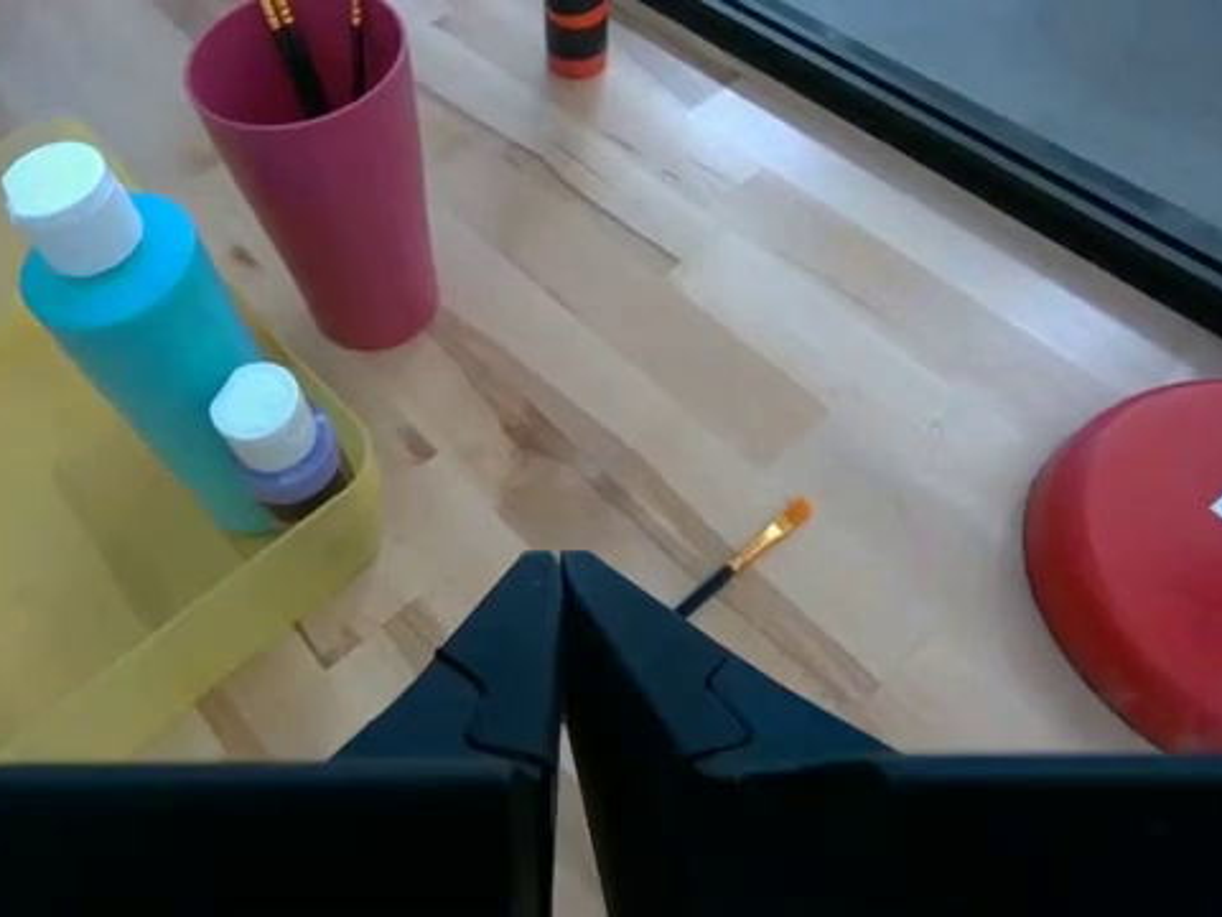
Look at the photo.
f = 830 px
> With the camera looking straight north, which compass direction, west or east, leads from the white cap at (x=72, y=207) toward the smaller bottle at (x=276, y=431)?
East.
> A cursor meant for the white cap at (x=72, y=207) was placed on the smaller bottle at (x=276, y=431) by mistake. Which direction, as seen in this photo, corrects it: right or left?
Left.
